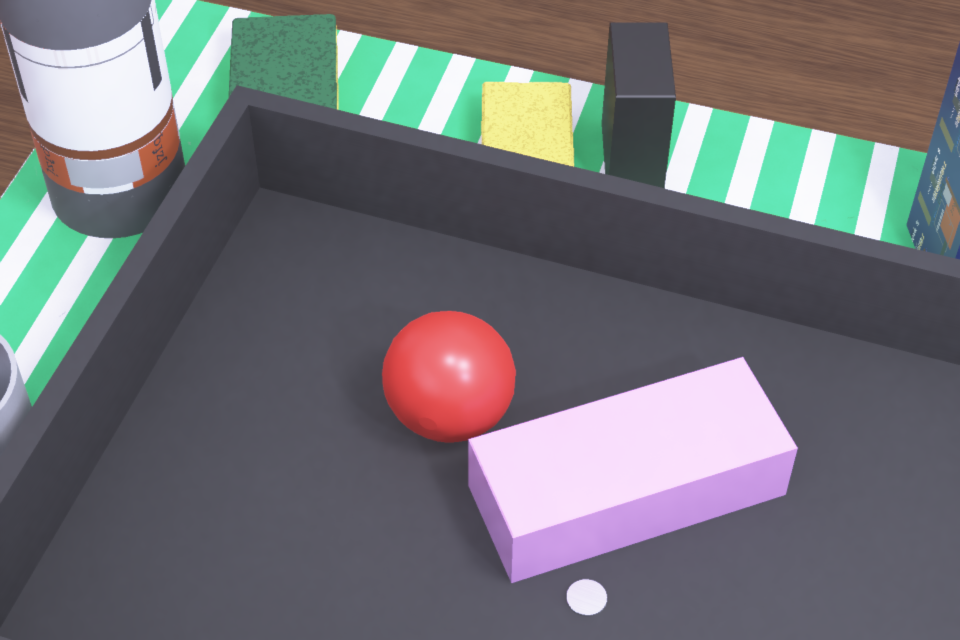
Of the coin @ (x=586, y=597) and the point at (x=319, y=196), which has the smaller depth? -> The coin @ (x=586, y=597).
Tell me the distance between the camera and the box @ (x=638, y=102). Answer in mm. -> 1015 mm.
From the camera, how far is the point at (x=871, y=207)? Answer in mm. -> 1075 mm.
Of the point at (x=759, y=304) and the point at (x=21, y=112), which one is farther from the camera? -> The point at (x=21, y=112).
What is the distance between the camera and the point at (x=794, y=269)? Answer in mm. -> 975 mm.
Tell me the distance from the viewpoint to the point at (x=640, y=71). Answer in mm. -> 1026 mm.
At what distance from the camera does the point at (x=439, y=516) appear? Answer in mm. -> 921 mm.
